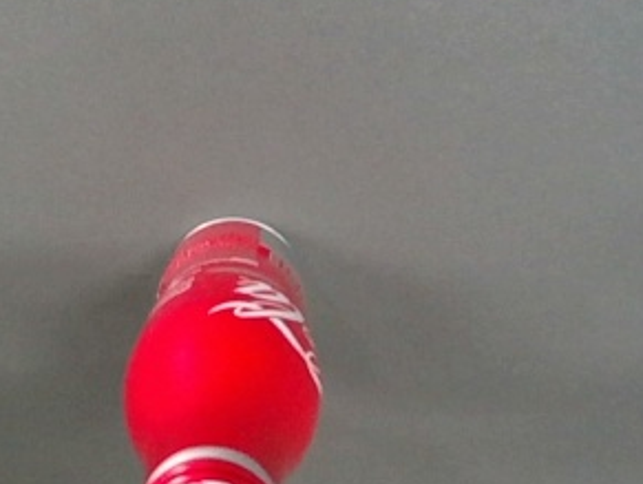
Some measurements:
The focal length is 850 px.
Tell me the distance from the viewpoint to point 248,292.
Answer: 8.2 inches
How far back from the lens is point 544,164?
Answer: 12.6 inches
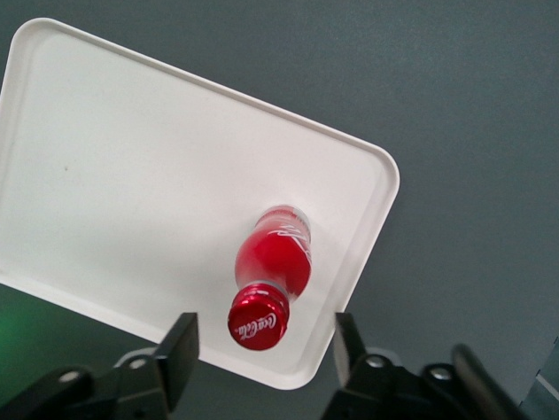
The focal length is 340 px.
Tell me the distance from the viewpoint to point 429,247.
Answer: 12.8 inches
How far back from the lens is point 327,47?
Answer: 11.8 inches
